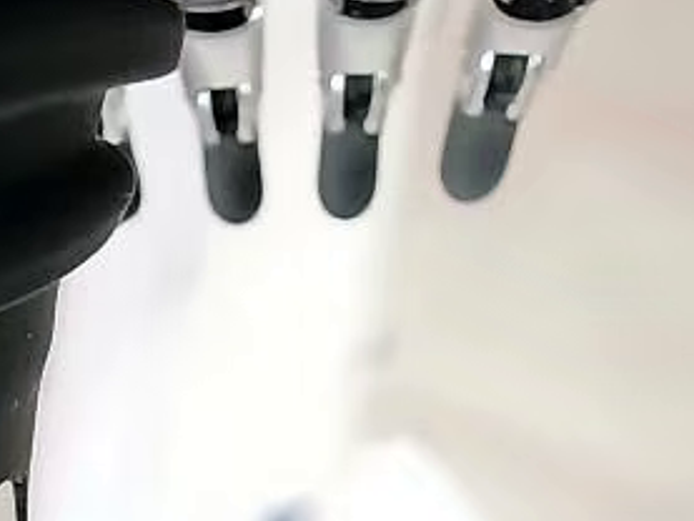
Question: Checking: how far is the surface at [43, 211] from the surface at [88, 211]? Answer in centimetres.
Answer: approximately 0.5 centimetres

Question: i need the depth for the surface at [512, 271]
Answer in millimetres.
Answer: approximately 454 millimetres

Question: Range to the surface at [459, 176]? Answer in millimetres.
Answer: approximately 184 millimetres

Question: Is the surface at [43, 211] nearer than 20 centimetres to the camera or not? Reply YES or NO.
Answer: YES

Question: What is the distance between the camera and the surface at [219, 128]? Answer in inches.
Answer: approximately 6.3 inches

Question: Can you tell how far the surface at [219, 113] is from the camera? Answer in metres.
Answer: approximately 0.156 metres

